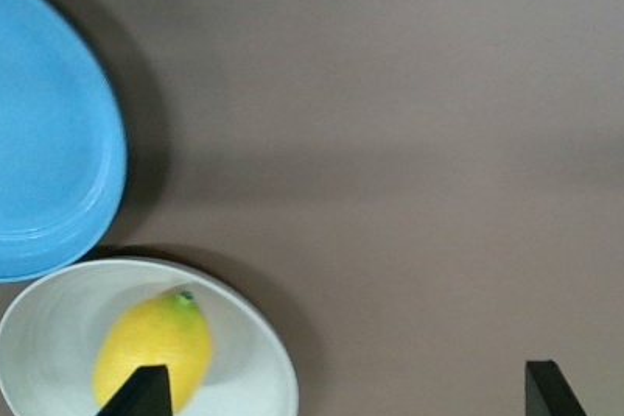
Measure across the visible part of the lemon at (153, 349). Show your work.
Real size ~ 5.9 cm
Endpoints: (103, 344), (210, 355)
Size in pixels = sqrt((210 - 103)**2 + (355 - 344)**2) = 108 px
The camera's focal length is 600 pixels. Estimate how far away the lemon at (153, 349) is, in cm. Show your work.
Distance = focal length * real size / size in pixels = 600 * 5.9 / 108 = 32.8 cm
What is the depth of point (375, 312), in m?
0.378
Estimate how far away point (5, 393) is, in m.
0.373
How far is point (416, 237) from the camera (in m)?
0.355
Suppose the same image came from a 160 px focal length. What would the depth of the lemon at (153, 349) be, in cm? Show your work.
Distance = focal length * real size / size in pixels = 160 * 5.9 / 108 = 8.7 cm
